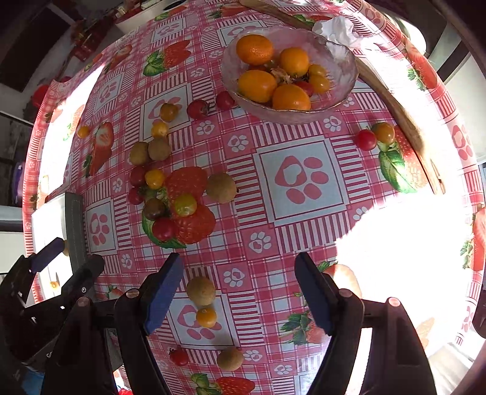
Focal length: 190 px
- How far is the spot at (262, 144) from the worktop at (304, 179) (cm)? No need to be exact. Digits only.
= 5
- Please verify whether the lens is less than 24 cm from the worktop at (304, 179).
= yes
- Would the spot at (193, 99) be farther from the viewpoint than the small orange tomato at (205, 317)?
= yes
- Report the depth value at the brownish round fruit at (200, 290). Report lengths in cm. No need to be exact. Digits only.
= 15
